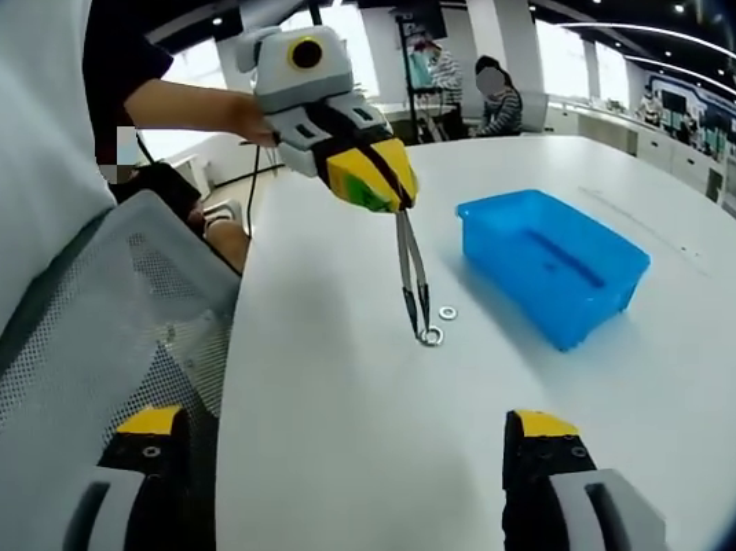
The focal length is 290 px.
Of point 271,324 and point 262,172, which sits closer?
point 271,324

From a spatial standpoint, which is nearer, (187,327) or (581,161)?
(187,327)

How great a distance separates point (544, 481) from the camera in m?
0.054

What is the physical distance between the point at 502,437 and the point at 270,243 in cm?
35.7

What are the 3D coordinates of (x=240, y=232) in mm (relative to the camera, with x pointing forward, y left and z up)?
(845, 400, 137)

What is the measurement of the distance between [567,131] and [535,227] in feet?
10.257

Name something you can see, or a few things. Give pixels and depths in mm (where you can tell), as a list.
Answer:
- washer (434, 335): 214 mm
- blue container (555, 261): 257 mm
- grey mesh chair (116, 319)

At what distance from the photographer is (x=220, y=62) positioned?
121.23 inches

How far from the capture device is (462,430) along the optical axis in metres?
0.148

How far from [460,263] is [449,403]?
0.510 ft

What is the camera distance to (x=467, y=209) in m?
0.268

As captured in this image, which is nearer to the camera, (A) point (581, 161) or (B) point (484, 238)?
(B) point (484, 238)

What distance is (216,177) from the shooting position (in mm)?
3990

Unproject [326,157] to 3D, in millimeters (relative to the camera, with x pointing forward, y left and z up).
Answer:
(161, 24, 70)

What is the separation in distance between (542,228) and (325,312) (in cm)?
26.0

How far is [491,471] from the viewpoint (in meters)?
0.123

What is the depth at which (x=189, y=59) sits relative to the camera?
2.871 meters

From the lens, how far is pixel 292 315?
258 mm
